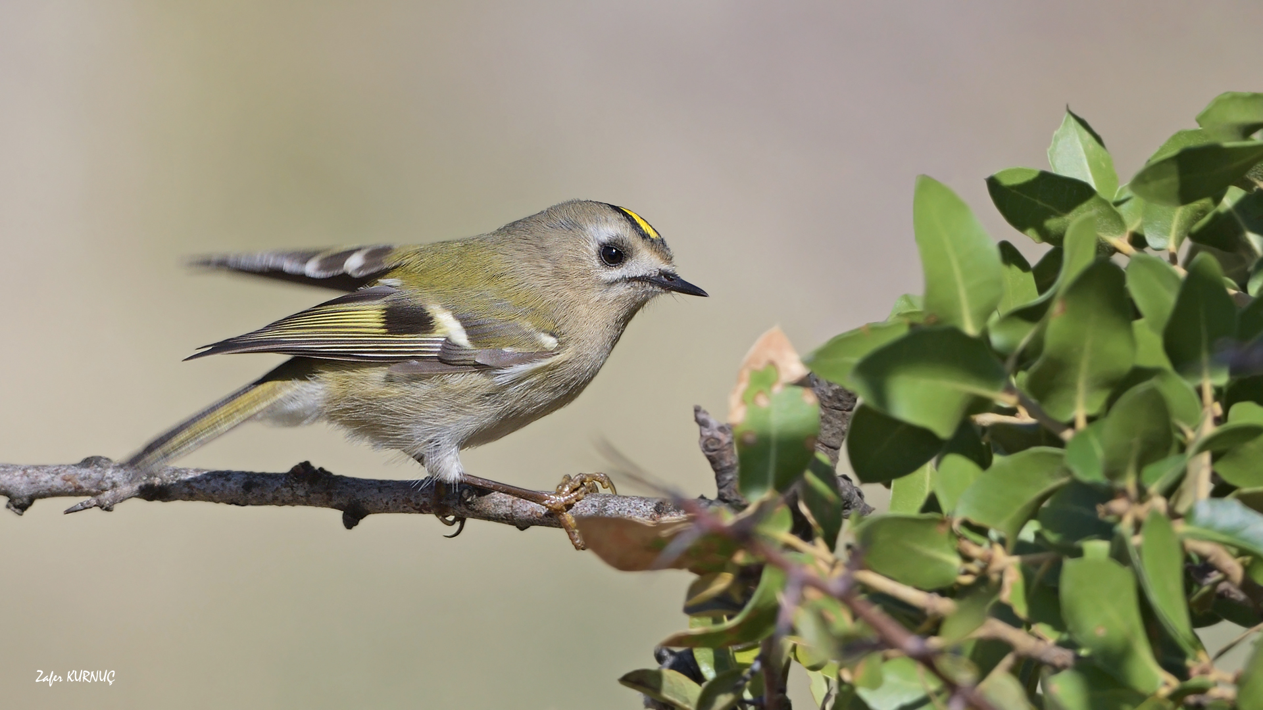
* **the spot at 407,416 to the small bird at 446,336 dist (cm):** 1.3
* **the spot at 923,406 to the spot at 1200,287 dist (cm):** 2.0
* **closer to viewer the spot at 1200,287 vs the small bird:** spot at 1200,287
* **camera range to the spot at 923,406 (cm):** 9.1
* **the spot at 407,416 z distance from camera (cm):** 19.1
* **measured depth of the spot at 381,272 (cm):** 21.0
